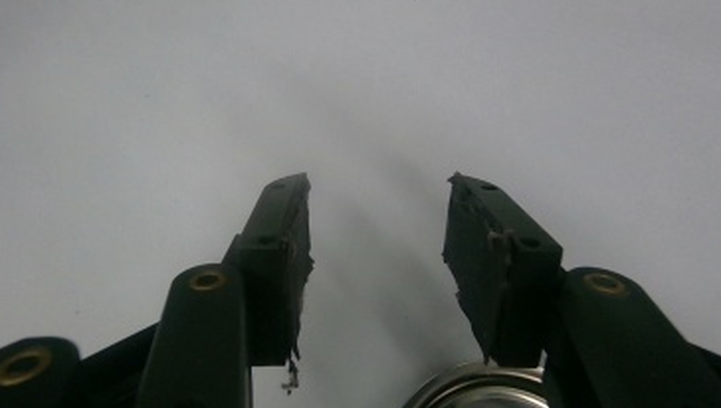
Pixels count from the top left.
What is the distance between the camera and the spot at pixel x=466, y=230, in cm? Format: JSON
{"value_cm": 9.4}
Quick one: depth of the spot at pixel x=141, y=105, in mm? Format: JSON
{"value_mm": 182}
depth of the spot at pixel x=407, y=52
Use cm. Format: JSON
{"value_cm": 19.1}
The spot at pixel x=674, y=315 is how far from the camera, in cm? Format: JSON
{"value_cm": 14.8}
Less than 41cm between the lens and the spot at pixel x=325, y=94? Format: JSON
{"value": true}
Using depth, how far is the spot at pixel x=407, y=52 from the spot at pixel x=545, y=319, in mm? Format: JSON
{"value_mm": 144}
